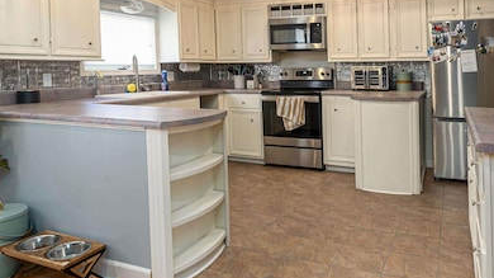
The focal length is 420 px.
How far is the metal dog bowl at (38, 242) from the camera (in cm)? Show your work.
Edge pixels: (16, 249), (60, 235)
Physical size ≈ 27.0 cm
Apparent size = √((60 − 16)² + (249 − 235)²) = 46 px
Depth = focal length × physical size ÷ apparent size = 420 × 27.0 ÷ 46 = 246.5 cm
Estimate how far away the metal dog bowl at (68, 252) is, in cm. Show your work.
Edge pixels: (45, 256), (91, 246)
Physical size ≈ 26.7 cm
Apparent size = √((91 − 45)² + (256 − 246)²) = 47 px
Depth = focal length × physical size ÷ apparent size = 420 × 26.7 ÷ 47 = 238.6 cm
